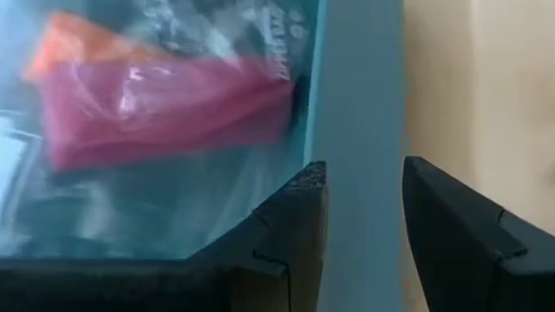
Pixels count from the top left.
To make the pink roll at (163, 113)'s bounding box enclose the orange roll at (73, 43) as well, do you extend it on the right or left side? left
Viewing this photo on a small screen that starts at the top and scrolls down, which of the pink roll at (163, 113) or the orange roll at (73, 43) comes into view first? the orange roll
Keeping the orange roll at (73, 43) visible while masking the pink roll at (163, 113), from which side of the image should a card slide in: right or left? right
